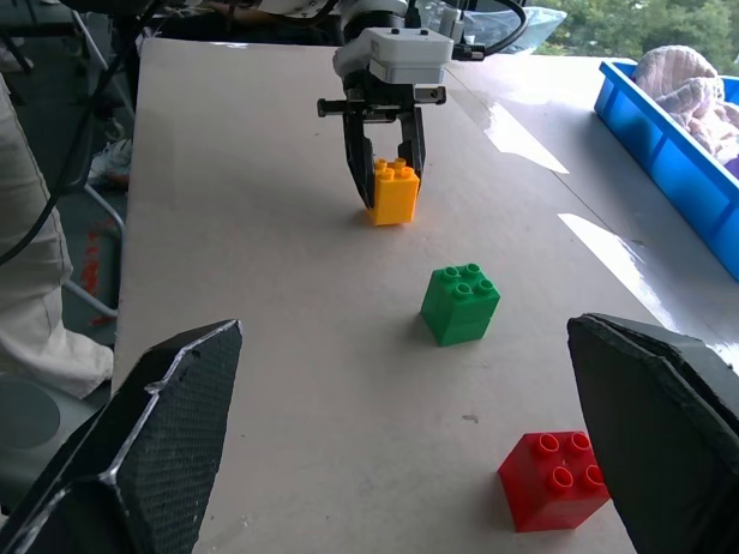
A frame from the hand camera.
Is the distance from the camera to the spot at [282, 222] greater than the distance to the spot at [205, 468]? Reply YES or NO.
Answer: YES
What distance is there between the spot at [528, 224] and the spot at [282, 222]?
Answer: 194 mm
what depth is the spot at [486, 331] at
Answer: 290 mm
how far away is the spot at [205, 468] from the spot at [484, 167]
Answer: 410 mm
